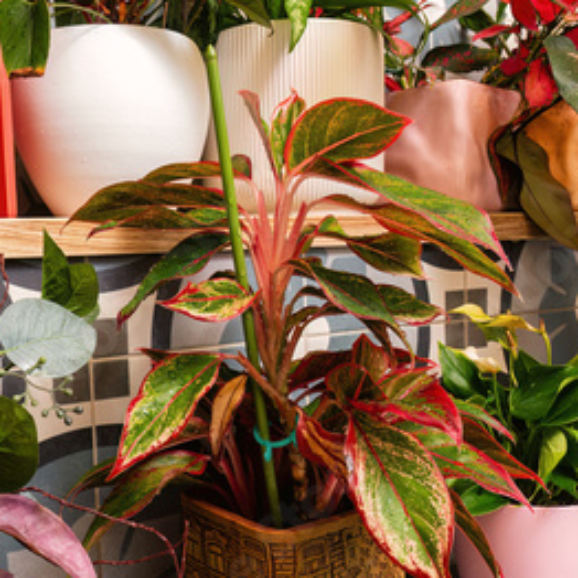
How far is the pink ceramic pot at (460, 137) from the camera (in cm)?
99.4
